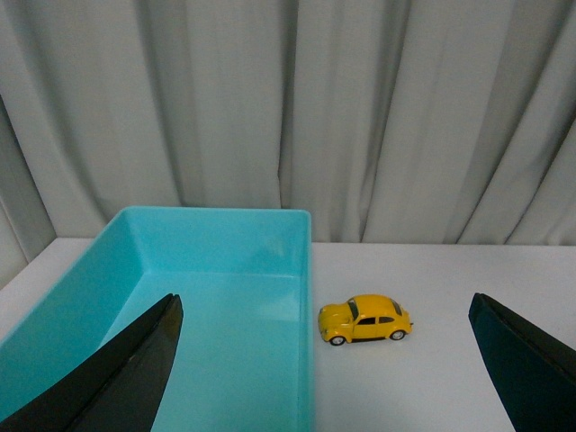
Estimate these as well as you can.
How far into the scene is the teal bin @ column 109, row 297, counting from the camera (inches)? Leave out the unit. 16.4
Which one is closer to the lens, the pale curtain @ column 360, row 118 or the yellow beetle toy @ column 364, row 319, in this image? yellow beetle toy
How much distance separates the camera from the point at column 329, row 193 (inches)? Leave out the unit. 20.3
